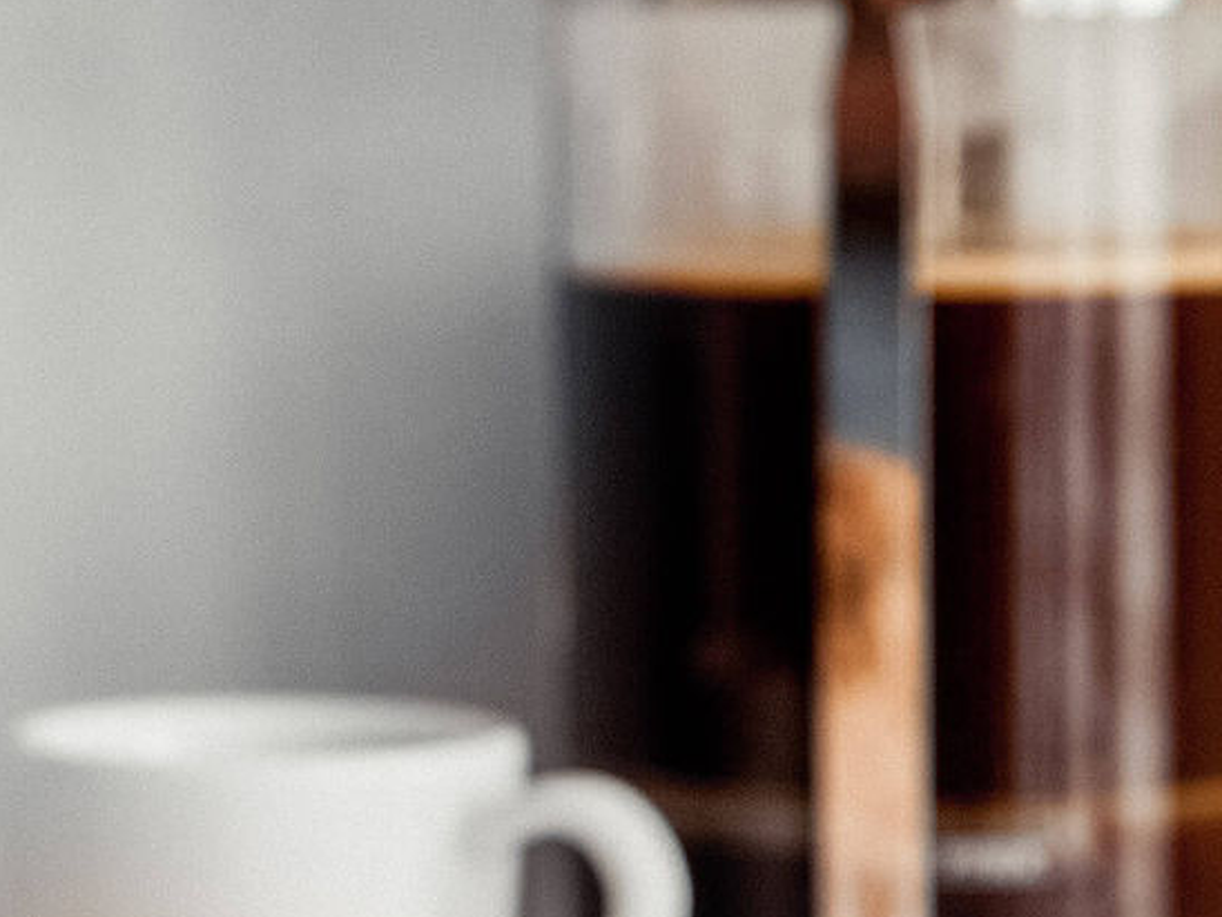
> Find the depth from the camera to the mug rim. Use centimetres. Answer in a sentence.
I'd estimate 63.4 cm.
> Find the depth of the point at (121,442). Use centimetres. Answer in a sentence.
I'd estimate 70.1 cm.
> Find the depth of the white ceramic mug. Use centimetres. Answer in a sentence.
I'd estimate 58.8 cm.
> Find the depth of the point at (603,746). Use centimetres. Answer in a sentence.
I'd estimate 65.1 cm.
